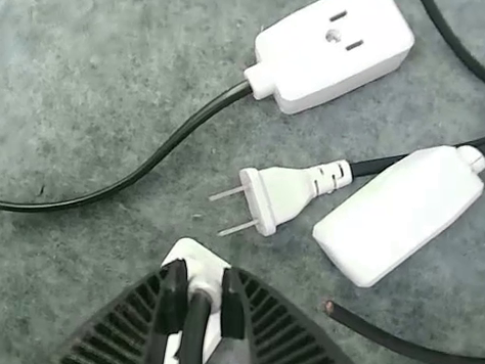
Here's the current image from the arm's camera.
Before I pick it up, is the white plug at <351, 37> wider than 5.3 cm? (yes/no) Answer: no
How big is the white plug at <351, 37> along its longest side? Answer: 5.6 cm
Compute the depth of the white plug at <351, 37> in camera coordinates. Answer: 15.7 cm
